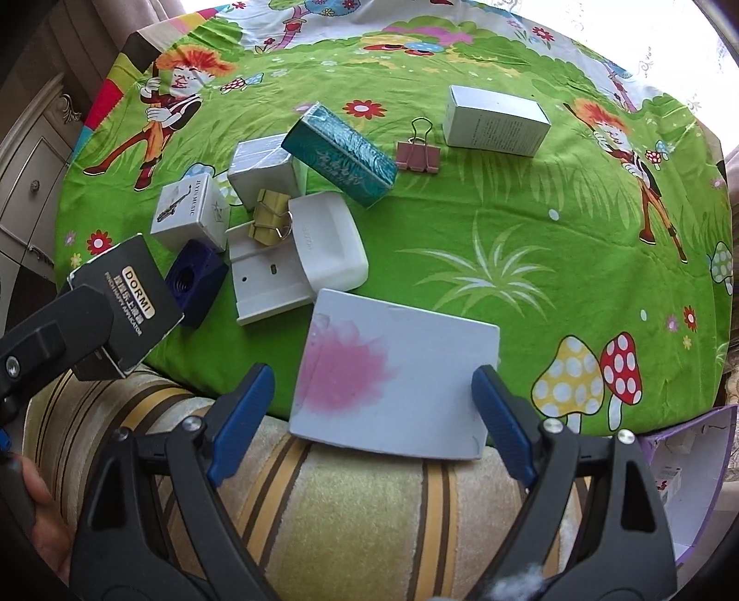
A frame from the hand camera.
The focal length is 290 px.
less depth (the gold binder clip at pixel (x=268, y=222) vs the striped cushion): The striped cushion
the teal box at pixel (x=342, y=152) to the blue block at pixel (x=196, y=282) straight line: 11.2 cm
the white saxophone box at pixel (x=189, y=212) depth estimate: 14.0 cm
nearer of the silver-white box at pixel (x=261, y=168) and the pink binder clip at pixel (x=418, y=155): The silver-white box
